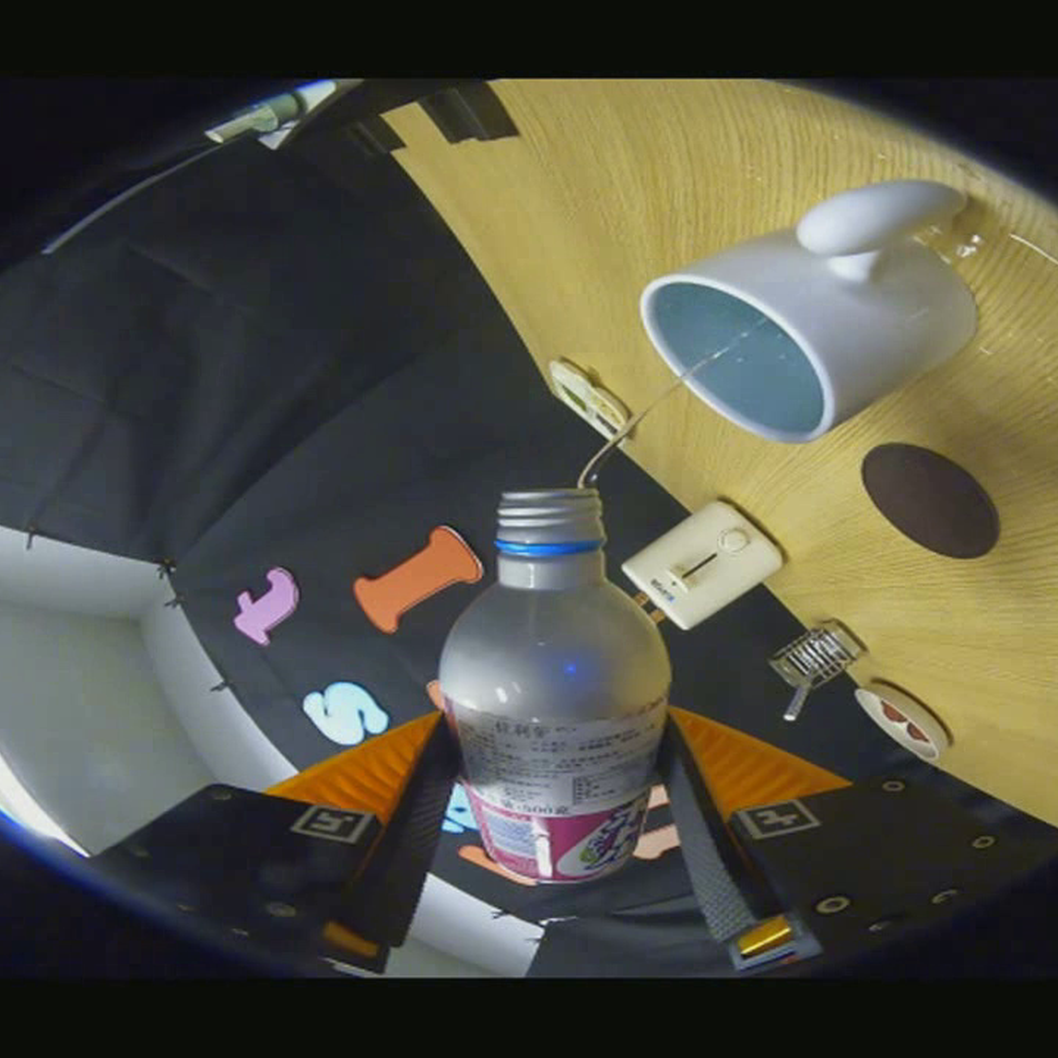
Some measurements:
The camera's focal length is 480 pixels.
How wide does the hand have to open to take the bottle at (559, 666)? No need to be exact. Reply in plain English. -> Roughly 6 cm.
